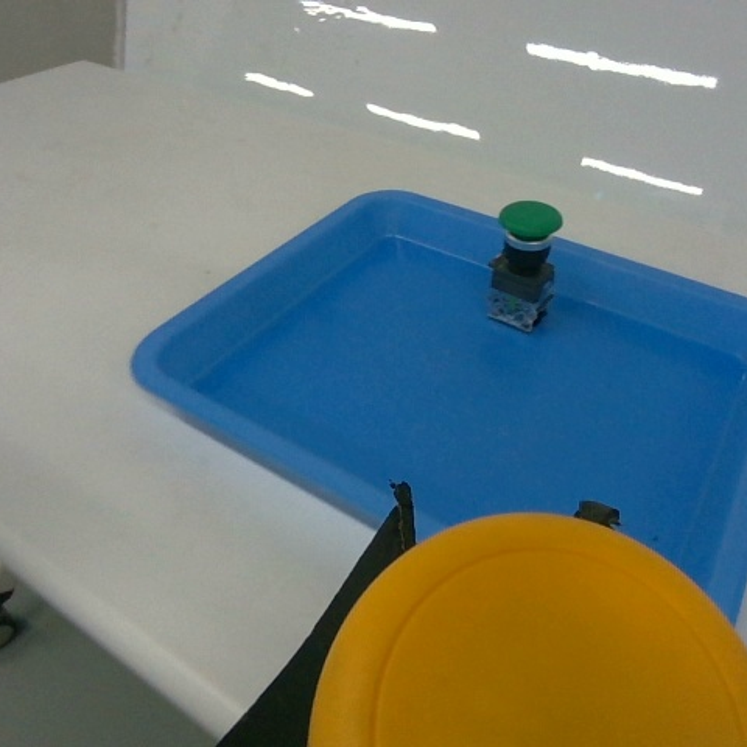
Input: Out of the green-capped button seen at (528, 218) and the yellow button seen at (522, 629), which is closer in?
Output: yellow button
Input: How wide should I open the fingers to get around the green-capped button seen at (528, 218), in inches?
Output: 1.4
Input: Estimate depth: the tray. [inches]
Output: 15.2
